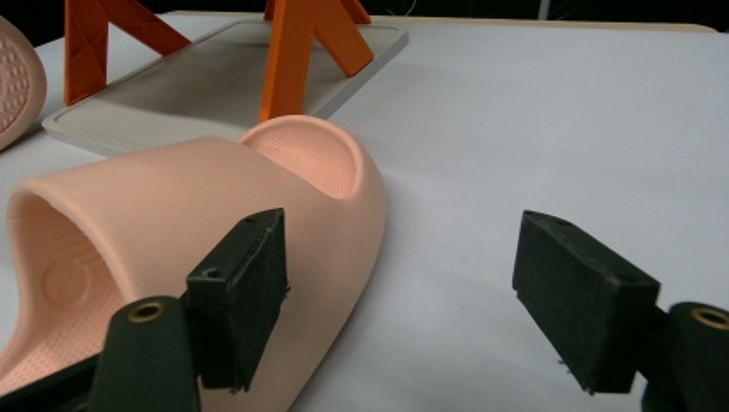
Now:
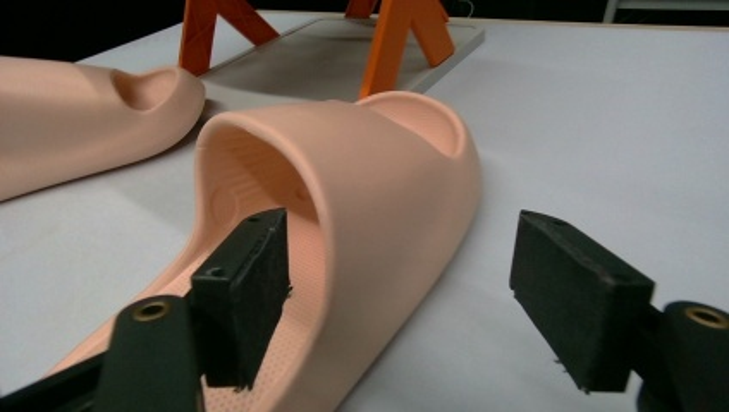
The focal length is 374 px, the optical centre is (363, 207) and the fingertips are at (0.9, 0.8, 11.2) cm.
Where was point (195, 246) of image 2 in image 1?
[22, 340]
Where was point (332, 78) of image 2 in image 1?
[243, 93]
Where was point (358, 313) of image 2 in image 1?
out of view
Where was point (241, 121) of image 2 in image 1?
[44, 191]
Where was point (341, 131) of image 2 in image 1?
[189, 192]
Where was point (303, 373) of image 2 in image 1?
out of view
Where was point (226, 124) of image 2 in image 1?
[31, 193]
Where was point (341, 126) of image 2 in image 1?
[191, 184]
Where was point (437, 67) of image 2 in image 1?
[354, 77]
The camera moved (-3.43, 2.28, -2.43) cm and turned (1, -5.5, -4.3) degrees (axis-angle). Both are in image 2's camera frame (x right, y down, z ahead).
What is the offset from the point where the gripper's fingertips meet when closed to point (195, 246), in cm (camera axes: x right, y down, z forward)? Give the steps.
In image 1: (22, 340)
Lens distortion: small
Without the rotation = (22, 340) rotated by (-1, 5.5, 4.3) degrees = (73, 314)
Shift in x = 73 - 195 = -122 px
Pixels from centre = 73 - 363 = -290 px
Depth = (focal length * move right - pixels from centre * move ahead) / shift = (374 * (-3.43) - (-290) * (-2.43)) / (-122) = (-1282.82 - 704.7) / (-122) = -1987.52 / (-122) = 16.3 cm
Right of the camera = (x - centre x) * depth / focal length = (195 - 363) * 16.3 / 374 = -7.3 cm
Down from the camera = (y - centre y) * depth / focal length = (246 - 207) * 16.3 / 374 = 1.7 cm
From the fingertips = (right, down, depth) - fingertips = (-7.3, 1.7, 16.3) - (0.9, 0.8, 11.2) = (-8.2, 0.9, 5.1) cm
Between the fingers? no
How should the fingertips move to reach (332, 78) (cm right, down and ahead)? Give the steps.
In image 1: (243, 93)
Lens distortion: small
Without the rotation = (243, 93) rotated by (-1, 5.5, 4.3) degrees = (290, 96)
Shift in x = 290 - 332 = -42 px
Pixels from centre = 290 - 363 = -73 px
Depth = (focal length * move right - pixels from centre * move ahead) / shift = (374 * (-3.43) - (-73) * (-2.43)) / (-42) = (-1282.82 - 177.39) / (-42) = -1460.21 / (-42) = 34.8 cm
Right of the camera = (x - centre x) * depth / focal length = (332 - 363) * 34.8 / 374 = -2.9 cm
Down from the camera = (y - centre y) * depth / focal length = (78 - 207) * 34.8 / 374 = -12.0 cm
From the fingertips = (right, down, depth) - fingertips = (-2.9, -12.0, 34.8) - (0.9, 0.8, 11.2) = (-3.8, -12.8, 23.6) cm
Between the fingers? no
